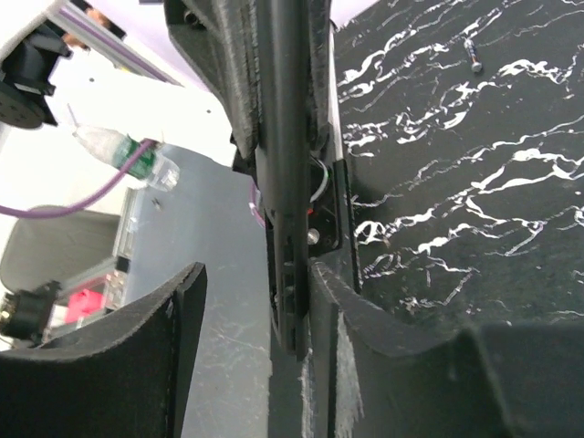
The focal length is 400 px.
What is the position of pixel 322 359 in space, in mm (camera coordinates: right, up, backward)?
(9, -40, -113)

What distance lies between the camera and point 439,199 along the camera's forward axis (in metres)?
0.412

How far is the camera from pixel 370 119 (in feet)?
1.707

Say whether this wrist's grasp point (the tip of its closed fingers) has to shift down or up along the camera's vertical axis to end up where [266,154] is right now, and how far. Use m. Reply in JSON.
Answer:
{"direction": "up", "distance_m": 0.039}

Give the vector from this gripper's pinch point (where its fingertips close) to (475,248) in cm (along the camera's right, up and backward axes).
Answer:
(18.2, -0.8, -22.0)

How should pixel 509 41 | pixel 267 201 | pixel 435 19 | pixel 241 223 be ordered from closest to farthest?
pixel 267 201 < pixel 509 41 < pixel 435 19 < pixel 241 223

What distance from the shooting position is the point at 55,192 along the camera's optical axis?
6.009ft

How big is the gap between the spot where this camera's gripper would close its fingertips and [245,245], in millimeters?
434

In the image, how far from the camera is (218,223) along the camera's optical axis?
0.642 meters

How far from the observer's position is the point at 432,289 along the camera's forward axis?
0.379 meters

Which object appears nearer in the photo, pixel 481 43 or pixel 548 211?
pixel 548 211

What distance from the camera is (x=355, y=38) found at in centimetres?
60.6

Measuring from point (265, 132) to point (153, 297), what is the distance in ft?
0.186

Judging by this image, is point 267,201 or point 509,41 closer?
point 267,201

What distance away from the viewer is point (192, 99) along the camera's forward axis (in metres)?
0.414

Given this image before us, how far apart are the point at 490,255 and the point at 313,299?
0.935 feet

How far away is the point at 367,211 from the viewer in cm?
46.4

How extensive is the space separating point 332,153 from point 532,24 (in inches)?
10.10

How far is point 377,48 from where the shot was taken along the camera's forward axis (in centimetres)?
56.5

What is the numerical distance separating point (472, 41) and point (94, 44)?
0.568 metres

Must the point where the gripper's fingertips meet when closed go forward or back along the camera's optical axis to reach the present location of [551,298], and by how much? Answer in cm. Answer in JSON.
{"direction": "forward", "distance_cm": 16.8}

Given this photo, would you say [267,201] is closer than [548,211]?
Yes

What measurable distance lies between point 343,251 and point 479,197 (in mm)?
155

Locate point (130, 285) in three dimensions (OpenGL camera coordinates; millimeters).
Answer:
(-315, -128, -752)

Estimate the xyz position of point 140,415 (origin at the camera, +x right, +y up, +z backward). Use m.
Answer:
(-0.031, -0.040, -0.078)

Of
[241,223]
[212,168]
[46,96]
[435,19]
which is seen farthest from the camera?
[212,168]

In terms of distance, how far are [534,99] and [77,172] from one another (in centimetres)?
194.8
